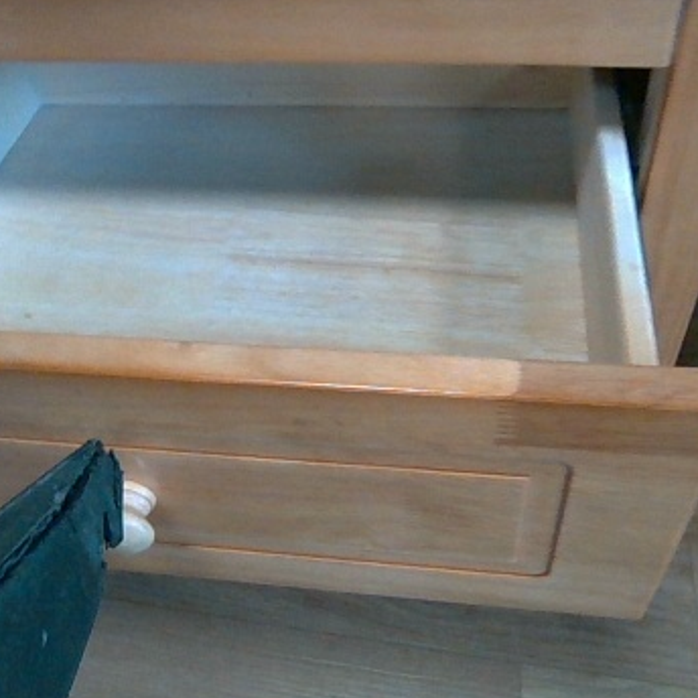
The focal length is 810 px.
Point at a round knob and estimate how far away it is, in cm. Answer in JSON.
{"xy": [138, 498], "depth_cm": 27.7}
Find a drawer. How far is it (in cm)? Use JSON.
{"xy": [341, 301], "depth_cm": 39.0}
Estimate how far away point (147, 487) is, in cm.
27.9
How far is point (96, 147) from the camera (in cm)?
48.8
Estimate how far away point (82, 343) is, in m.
0.24
